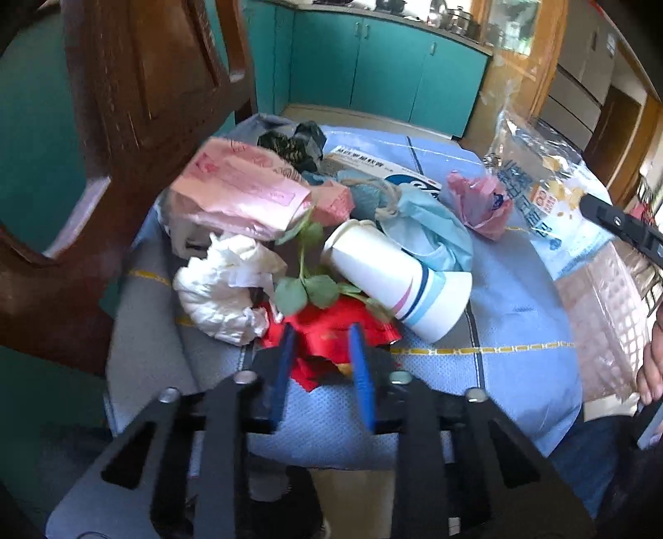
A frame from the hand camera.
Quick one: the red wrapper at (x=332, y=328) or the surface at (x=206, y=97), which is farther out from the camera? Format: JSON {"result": "surface at (x=206, y=97)"}
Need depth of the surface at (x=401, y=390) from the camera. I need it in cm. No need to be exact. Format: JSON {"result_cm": 7}
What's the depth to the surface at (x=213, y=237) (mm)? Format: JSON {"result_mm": 136}
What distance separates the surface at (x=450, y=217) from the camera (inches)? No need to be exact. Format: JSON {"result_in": 7}
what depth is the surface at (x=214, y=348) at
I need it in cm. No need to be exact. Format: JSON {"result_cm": 15}
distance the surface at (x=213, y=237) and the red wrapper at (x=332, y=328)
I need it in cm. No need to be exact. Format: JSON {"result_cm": 8}
